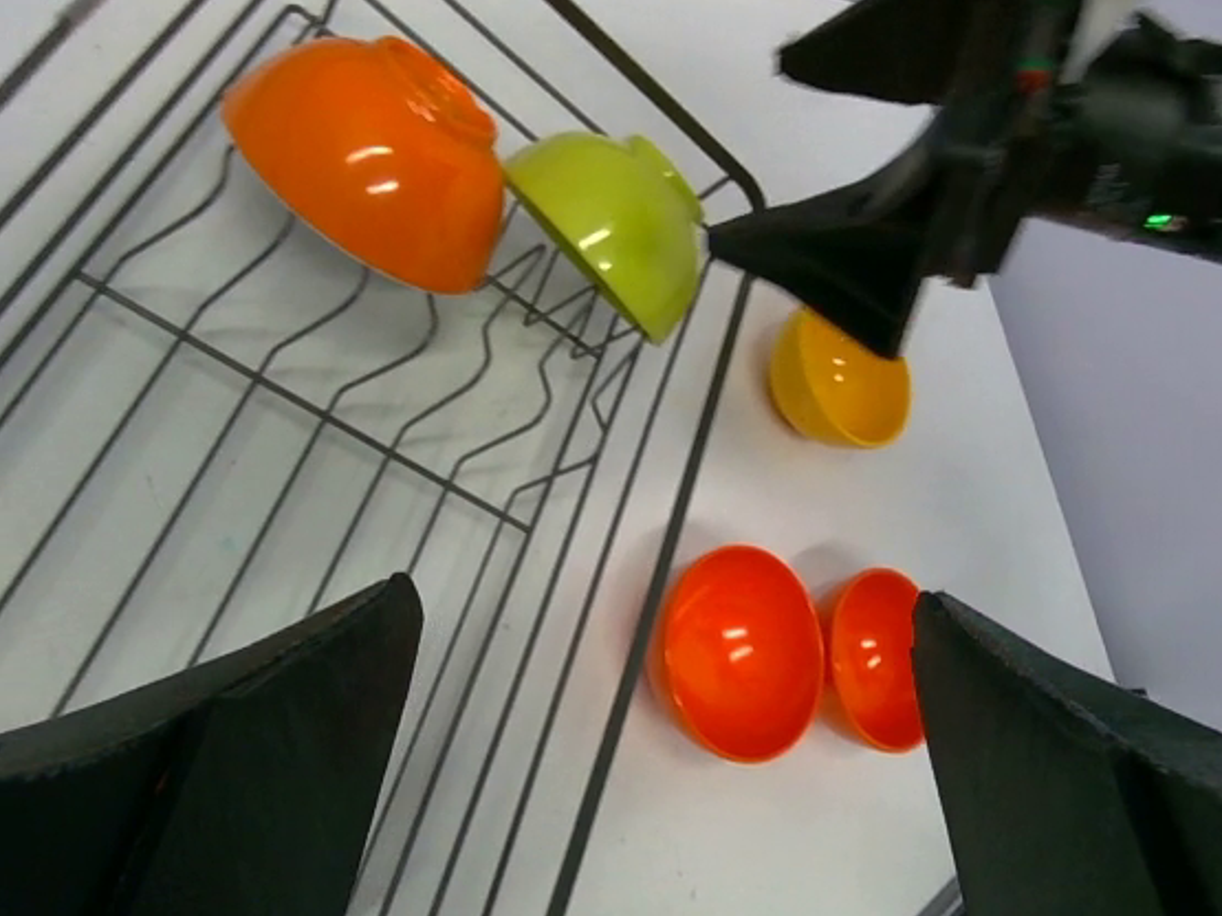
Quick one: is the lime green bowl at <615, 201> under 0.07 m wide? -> Nope
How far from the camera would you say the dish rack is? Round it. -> 0.36 m
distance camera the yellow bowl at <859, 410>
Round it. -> 0.61 m
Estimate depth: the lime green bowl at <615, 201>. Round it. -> 0.37 m
